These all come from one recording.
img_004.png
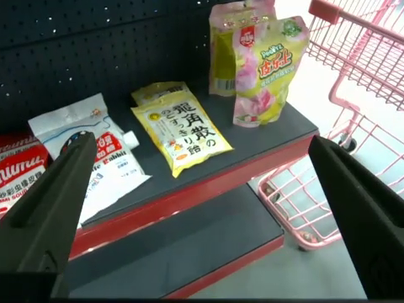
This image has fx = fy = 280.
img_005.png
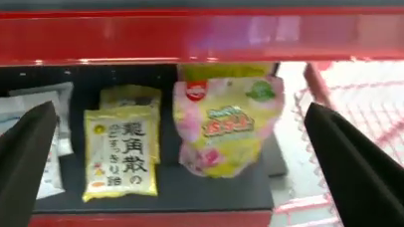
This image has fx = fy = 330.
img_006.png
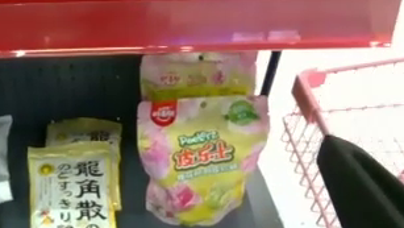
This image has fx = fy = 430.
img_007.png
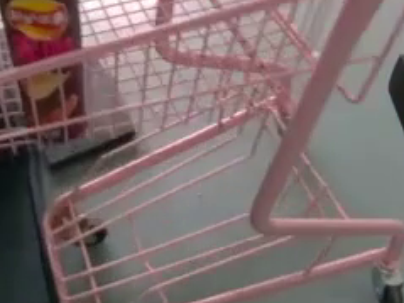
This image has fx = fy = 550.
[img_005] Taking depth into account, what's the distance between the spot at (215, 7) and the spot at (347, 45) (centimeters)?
My estimate is 10.6 cm.
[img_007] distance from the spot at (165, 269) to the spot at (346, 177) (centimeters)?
I'd say 44.7 cm.
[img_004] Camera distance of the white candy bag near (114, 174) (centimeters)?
About 46.1 cm.
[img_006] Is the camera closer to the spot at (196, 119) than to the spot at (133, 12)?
Nope
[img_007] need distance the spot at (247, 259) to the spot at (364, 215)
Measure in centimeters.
About 26.7 cm apart.
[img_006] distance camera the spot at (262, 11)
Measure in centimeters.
The depth is 31.7 cm.
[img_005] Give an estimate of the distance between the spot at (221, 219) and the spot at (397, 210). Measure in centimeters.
About 52.8 cm.
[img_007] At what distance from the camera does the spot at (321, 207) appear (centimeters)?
I'd estimate 120.1 cm.
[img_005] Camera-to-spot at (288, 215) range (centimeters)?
Somewhere near 107.0 cm.
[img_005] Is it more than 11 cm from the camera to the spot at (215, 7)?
Yep
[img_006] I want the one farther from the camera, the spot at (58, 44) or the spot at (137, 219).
The spot at (137, 219).
